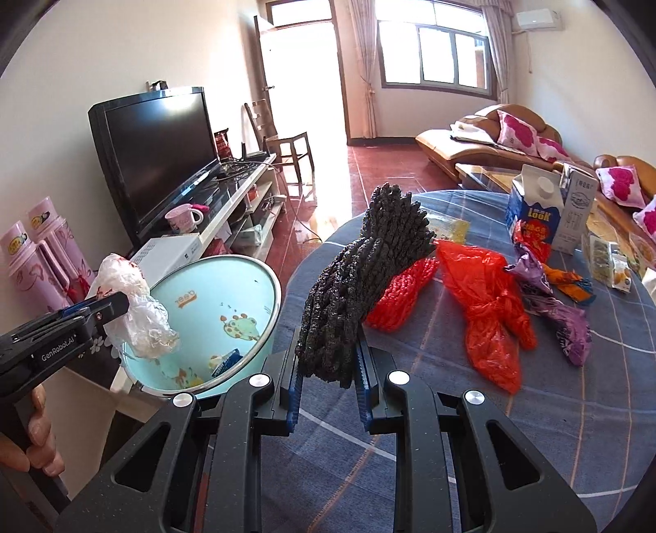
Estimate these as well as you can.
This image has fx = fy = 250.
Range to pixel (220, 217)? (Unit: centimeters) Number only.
86.3
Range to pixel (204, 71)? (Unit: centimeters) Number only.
119.9
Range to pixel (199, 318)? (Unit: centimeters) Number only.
38.6
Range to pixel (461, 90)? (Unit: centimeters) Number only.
259.4
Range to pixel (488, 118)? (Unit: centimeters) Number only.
185.5
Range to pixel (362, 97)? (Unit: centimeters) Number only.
283.3
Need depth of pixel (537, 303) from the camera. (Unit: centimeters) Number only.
19.0
